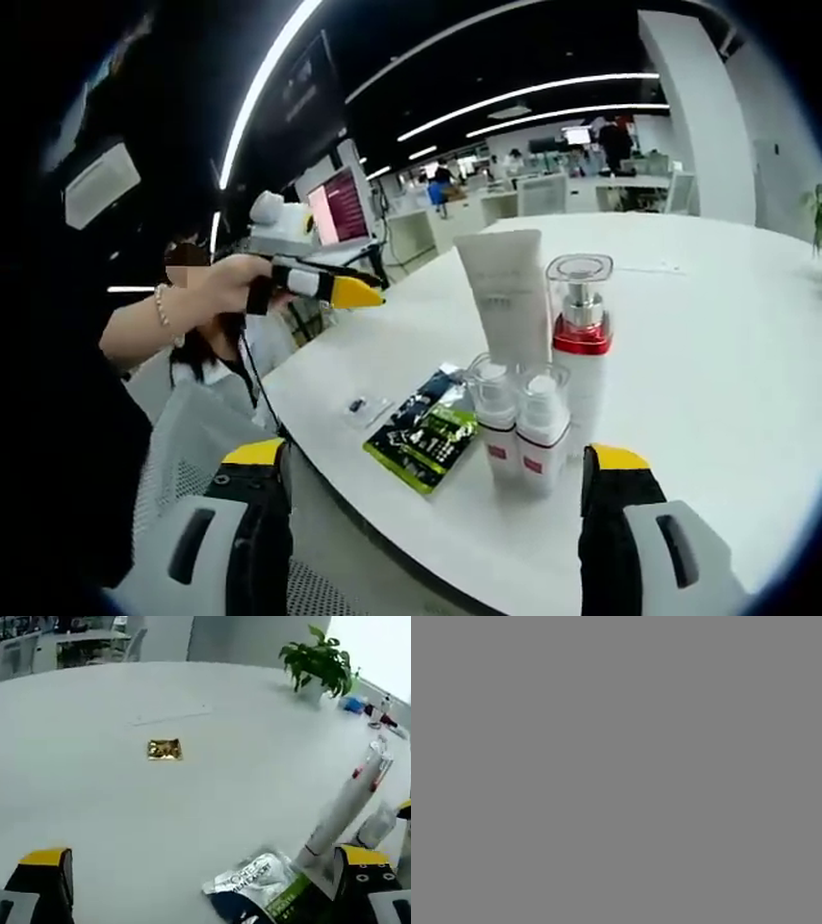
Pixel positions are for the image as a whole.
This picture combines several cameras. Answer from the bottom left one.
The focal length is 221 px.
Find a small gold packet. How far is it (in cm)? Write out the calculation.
Location: (164, 749)
Opposite edges: (147, 749), (181, 749)
Size in the image = 181 - 147 = 34 px
True size ~ 6.6 cm
Depth = focal length * true size / size in the image = 221 * 6.6 / 34 = 42.9 cm
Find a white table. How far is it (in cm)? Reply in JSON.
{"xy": [73, 762], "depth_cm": 33.6}
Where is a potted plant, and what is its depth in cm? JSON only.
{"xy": [318, 664], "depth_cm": 81.5}
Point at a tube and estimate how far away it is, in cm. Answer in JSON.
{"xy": [336, 816], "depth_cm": 19.8}
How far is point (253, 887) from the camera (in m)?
0.213
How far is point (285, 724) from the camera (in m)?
0.628
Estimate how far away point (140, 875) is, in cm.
20.9
